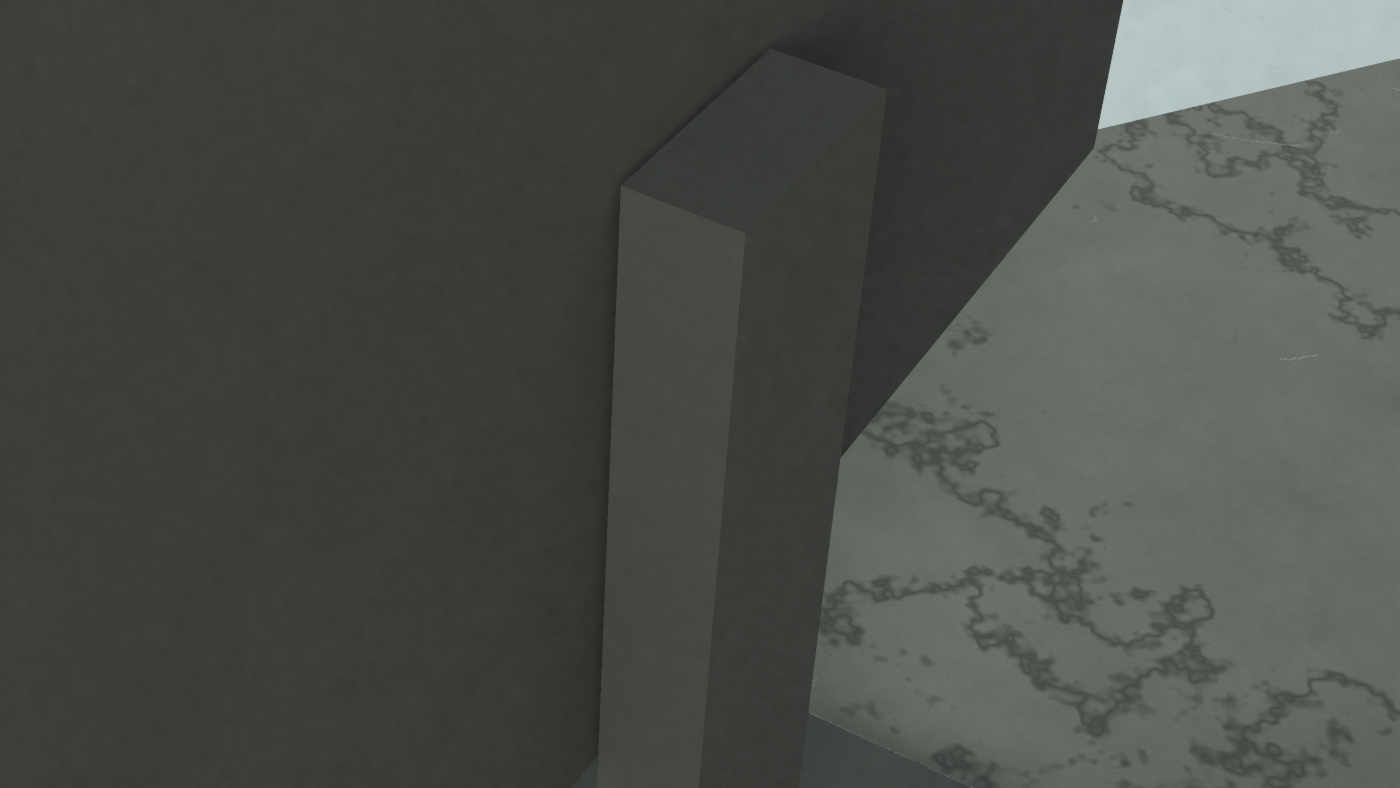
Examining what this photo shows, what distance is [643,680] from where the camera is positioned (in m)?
0.476

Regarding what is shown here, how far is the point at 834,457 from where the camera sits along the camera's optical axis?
1.595 ft

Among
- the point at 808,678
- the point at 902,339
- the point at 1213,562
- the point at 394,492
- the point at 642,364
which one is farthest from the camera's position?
the point at 1213,562

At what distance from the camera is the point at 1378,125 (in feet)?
3.112

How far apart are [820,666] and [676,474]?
27.5 centimetres

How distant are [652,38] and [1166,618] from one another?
386 mm

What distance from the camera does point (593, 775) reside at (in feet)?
2.126

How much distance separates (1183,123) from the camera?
37.07 inches

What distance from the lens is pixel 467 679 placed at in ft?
1.394

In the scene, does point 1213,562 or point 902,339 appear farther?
point 1213,562

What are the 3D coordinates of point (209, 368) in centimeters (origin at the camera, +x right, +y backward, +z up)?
(-6.6, -31.0, 0.3)

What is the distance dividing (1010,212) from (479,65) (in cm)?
31.9

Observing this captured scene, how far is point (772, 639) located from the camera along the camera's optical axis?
0.495m

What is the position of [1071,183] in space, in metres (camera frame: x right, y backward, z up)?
(0.147, -0.904, 0.083)

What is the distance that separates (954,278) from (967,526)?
0.510ft

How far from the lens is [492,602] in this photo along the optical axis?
0.422 meters

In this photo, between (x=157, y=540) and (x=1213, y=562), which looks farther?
(x=1213, y=562)

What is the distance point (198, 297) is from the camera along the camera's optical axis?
30.1 centimetres

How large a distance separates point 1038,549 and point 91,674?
0.473 m

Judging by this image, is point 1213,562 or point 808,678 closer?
point 808,678

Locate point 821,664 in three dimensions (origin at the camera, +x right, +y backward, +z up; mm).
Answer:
(37, -699, -83)

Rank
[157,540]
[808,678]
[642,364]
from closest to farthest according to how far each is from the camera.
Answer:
[157,540] → [642,364] → [808,678]

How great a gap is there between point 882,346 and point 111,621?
299 mm
